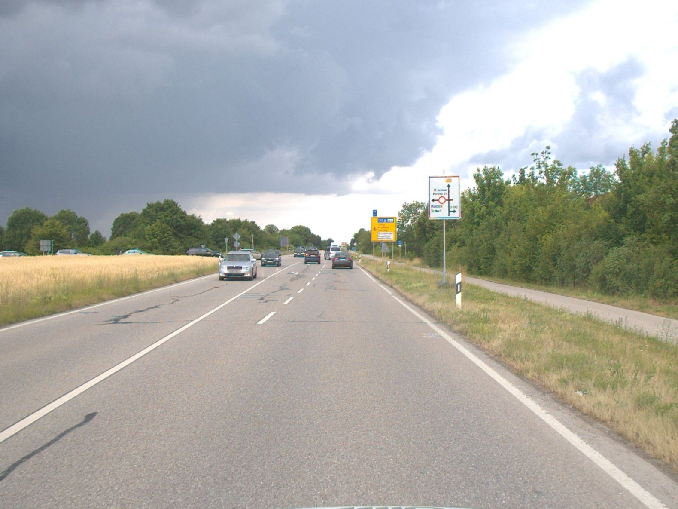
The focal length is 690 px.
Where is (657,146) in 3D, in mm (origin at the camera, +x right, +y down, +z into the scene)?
(13241, -4259, 28489)

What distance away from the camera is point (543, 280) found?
110ft

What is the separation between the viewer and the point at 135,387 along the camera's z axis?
792 cm

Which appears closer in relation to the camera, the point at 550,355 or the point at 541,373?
the point at 541,373

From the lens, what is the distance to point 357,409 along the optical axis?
6.73 m

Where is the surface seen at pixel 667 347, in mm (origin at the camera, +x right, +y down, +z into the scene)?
(5173, 1385, 10804)

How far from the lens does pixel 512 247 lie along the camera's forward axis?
42.7m

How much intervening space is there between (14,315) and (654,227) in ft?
75.1

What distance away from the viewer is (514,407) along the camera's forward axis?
691cm

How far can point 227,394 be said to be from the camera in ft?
24.4

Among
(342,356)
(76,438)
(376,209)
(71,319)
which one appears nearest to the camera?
(76,438)

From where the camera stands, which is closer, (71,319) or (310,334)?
(310,334)

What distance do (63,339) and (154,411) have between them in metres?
6.68

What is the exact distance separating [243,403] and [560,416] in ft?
10.2

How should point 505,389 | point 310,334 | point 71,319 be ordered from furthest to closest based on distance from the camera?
point 71,319, point 310,334, point 505,389

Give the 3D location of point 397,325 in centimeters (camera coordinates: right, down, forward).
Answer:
(123, 142, 1450)

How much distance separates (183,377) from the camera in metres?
8.33

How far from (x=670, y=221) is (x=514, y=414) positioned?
782 inches

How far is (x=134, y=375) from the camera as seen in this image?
8.65 meters

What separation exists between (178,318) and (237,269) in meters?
20.5

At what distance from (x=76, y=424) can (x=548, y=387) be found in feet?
16.3

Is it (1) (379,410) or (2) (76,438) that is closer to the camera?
(2) (76,438)

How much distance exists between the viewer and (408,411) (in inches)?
263
